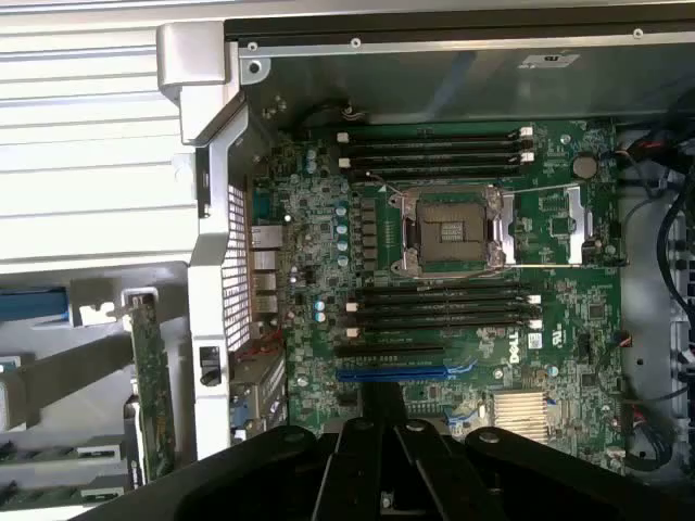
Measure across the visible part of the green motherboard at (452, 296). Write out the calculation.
Actual size ≈ 28.8 cm
Edges: (277, 298), (620, 296)
Apparent size = √((620 − 277)² + (298 − 296)²) = 343 px
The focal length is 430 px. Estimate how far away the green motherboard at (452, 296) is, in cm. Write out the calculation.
Depth = focal length × actual size / apparent size = 430 × 28.8 / 343 = 36.1 cm
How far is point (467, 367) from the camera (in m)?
0.358
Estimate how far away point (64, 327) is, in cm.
33.4
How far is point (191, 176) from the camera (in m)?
0.223
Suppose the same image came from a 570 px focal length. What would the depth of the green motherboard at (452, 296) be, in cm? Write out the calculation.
Depth = focal length × actual size / apparent size = 570 × 28.8 / 343 = 47.9 cm
